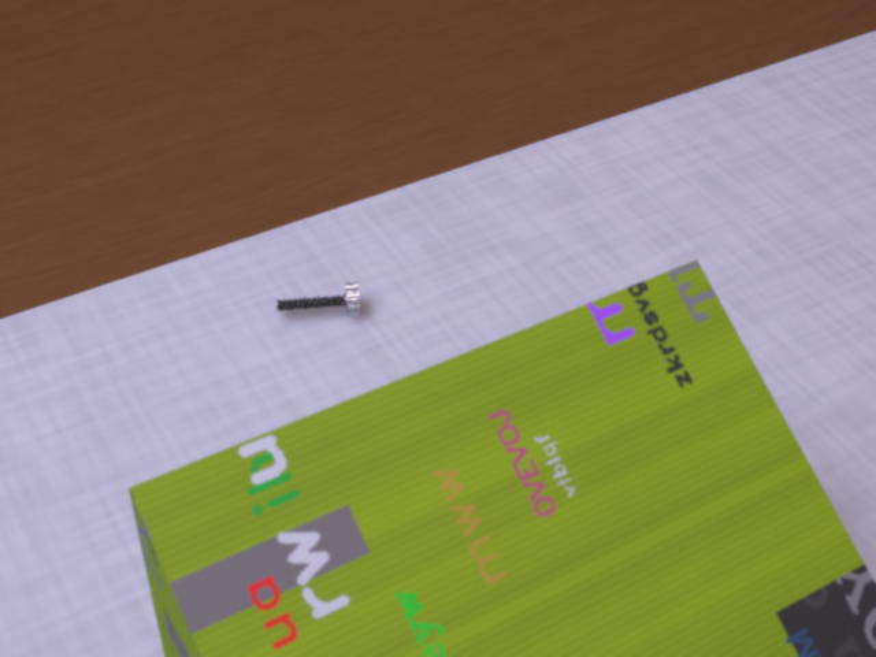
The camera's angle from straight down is 47 deg.
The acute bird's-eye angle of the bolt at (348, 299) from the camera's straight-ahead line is 81 deg.
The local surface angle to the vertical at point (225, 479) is 60 deg.
